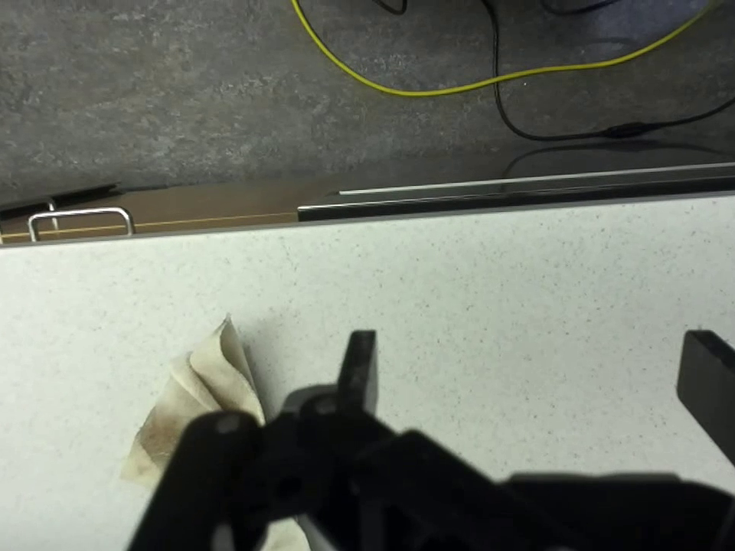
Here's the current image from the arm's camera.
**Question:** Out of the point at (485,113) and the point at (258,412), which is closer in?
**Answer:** The point at (258,412).

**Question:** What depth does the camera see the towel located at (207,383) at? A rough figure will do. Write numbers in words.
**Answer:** Forty-five centimetres.

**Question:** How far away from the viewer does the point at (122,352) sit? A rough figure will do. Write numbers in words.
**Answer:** Forty-nine centimetres.

